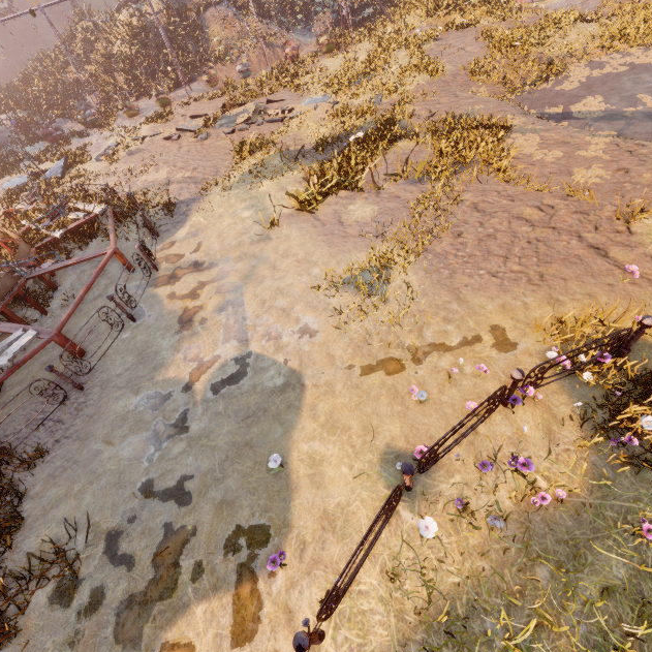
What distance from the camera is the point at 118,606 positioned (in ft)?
15.2

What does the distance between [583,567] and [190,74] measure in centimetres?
3536

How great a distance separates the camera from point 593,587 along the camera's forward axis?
381 centimetres

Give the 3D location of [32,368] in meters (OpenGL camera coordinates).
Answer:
(-7.79, -1.12, -8.74)

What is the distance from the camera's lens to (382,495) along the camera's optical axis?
4.74m

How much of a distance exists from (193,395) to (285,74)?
22.2 metres

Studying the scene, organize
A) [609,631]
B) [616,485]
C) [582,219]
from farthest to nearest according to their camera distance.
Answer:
1. [582,219]
2. [616,485]
3. [609,631]

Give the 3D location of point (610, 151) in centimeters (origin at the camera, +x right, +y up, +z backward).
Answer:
(746, 459, -869)

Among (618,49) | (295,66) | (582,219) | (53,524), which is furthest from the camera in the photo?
(295,66)

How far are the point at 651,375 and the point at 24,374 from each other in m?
13.3

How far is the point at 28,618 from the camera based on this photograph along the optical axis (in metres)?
4.74

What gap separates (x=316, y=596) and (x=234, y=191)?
11473 mm

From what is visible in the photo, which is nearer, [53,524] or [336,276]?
[53,524]

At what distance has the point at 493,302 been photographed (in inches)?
255

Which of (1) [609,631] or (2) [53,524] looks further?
(2) [53,524]

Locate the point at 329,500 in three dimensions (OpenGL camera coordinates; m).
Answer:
(0.04, -2.57, -4.87)

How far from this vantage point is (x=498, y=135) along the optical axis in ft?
32.6

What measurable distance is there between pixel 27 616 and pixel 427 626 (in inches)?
220

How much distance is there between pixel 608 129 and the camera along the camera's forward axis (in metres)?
10.2

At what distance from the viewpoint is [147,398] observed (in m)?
6.85

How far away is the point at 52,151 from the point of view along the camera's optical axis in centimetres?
2207

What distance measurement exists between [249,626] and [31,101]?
42.5 metres
